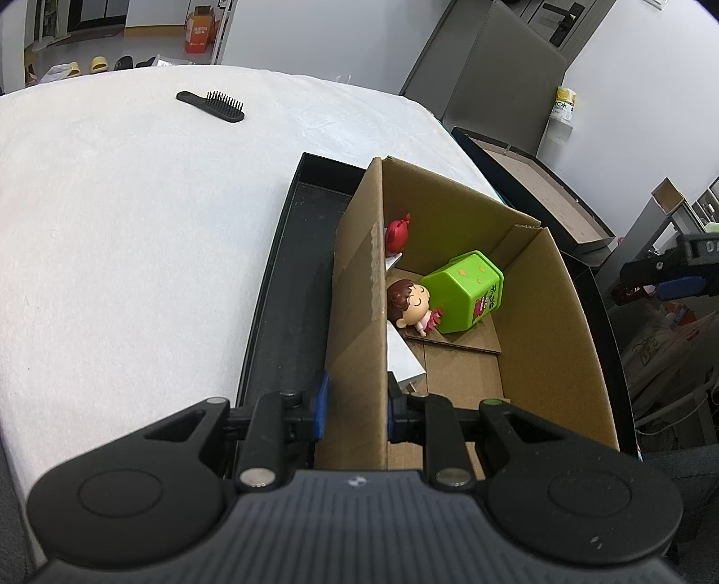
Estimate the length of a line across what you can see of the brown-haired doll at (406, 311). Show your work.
Actual size ~ 3.4 cm
Endpoints: (394, 325), (427, 290)
Size in the image = sqrt((427 - 394)**2 + (325 - 290)**2) = 48 px
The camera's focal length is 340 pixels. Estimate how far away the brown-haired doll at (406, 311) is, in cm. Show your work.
Depth = focal length * actual size / size in the image = 340 * 3.4 / 48 = 24.1 cm
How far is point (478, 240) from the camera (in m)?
0.265
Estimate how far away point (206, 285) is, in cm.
22.7
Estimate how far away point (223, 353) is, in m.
0.203
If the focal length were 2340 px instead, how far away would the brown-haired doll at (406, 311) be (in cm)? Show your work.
Depth = focal length * actual size / size in the image = 2340 * 3.4 / 48 = 165.8 cm
